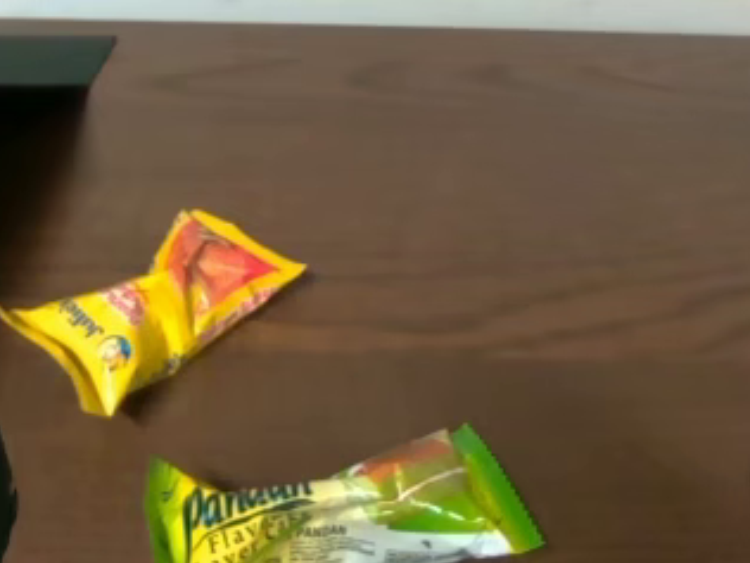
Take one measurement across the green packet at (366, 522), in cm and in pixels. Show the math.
True size ≈ 11.6 cm
Endpoints: (152, 546), (522, 506)
Size in pixels = √((522 − 152)² + (546 − 506)²) = 372 px
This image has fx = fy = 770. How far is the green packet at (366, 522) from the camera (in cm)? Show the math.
Distance from the camera = focal length × true size ÷ size in pixels = 770 × 11.6 ÷ 372 = 24.0 cm
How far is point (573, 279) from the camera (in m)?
0.37
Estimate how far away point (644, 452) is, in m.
0.29
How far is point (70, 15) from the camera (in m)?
0.62
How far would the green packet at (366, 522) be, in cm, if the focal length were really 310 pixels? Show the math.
Distance from the camera = focal length × true size ÷ size in pixels = 310 × 11.6 ÷ 372 = 9.7 cm
